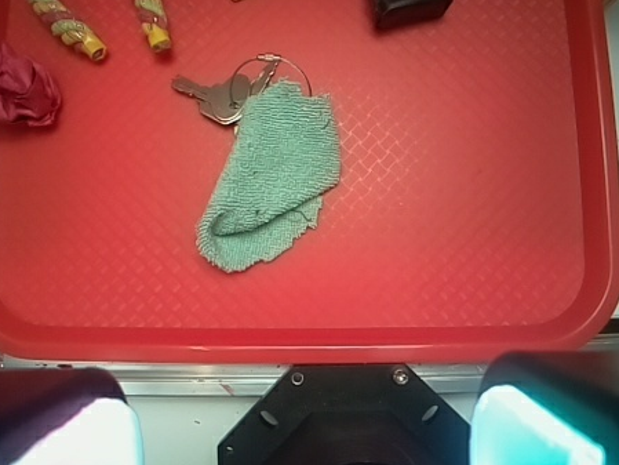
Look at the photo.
Prompt: Is the pale blue nubby terry cloth located at (273,178) down or up from the metal keys, going by the image?
(A) up
(B) down
Response: B

Prompt: Would the pale blue nubby terry cloth located at (273,178) be narrow enough for fingers opened to 37 millimeters?
(A) Yes
(B) No
Response: B

